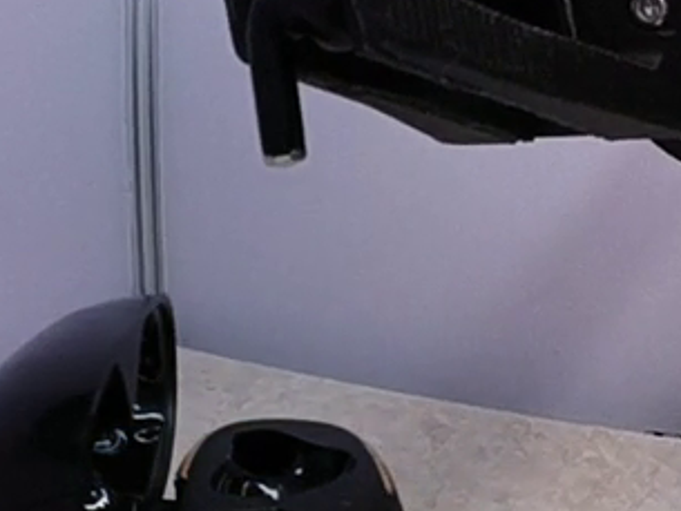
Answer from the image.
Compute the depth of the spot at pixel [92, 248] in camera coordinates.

92.7 centimetres from the camera.

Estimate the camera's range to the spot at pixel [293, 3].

Looks like 10.2 centimetres.

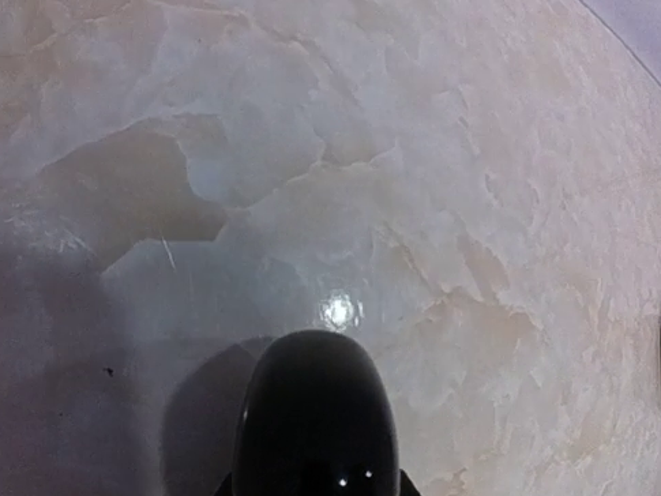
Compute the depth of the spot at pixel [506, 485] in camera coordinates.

14.6 centimetres from the camera.

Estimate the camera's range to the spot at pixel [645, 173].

Looks like 28.3 centimetres.

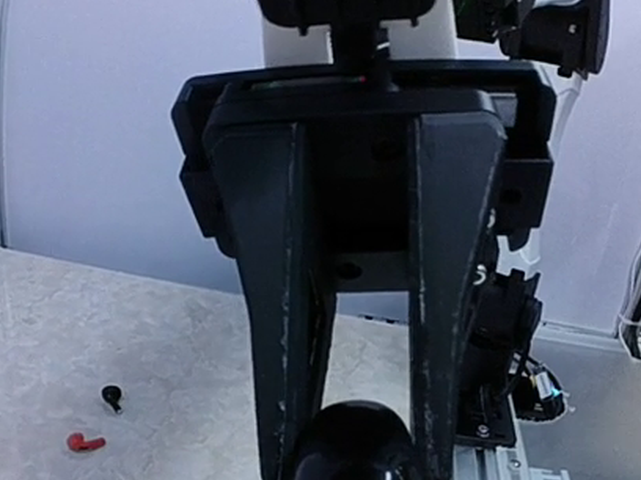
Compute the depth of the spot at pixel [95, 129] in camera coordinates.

77.9 centimetres from the camera.

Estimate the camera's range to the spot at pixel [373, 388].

Looks like 55.5 centimetres.

